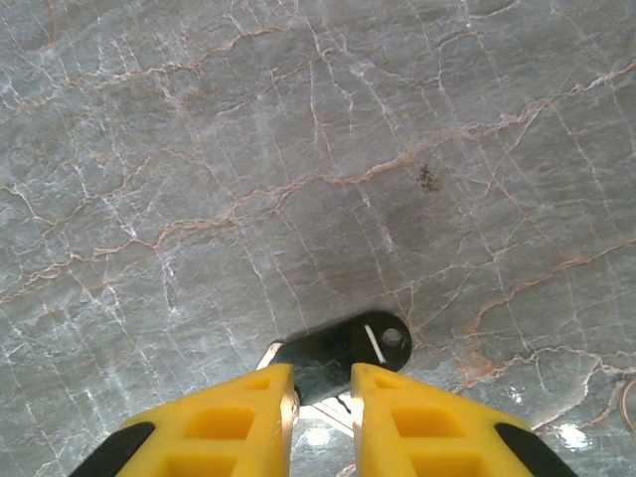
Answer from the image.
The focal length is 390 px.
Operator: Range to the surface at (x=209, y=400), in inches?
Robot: The depth is 2.8 inches.
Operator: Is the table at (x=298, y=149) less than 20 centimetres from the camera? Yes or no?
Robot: yes
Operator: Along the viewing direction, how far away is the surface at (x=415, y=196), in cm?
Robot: It's about 12.3 centimetres away.
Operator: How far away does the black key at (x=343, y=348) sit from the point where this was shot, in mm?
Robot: Approximately 127 millimetres.
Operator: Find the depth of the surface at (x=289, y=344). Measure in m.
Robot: Its depth is about 0.129 metres.
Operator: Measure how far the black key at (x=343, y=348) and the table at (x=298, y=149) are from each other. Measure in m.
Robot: My estimate is 0.067 metres.
